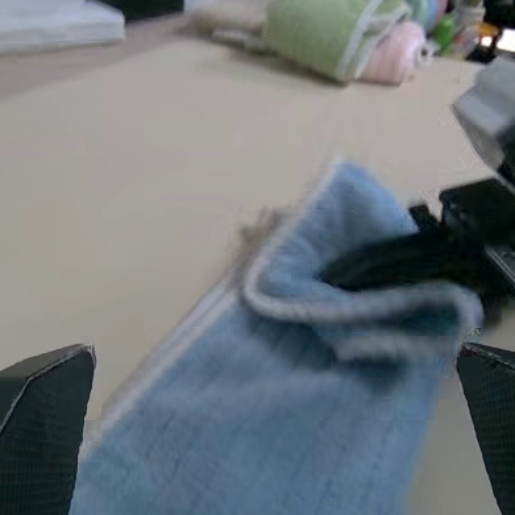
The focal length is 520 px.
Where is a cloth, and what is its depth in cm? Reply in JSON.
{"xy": [241, 486], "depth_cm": 17.3}
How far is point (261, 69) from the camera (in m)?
0.604
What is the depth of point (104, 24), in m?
0.624
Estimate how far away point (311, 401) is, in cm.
20.4
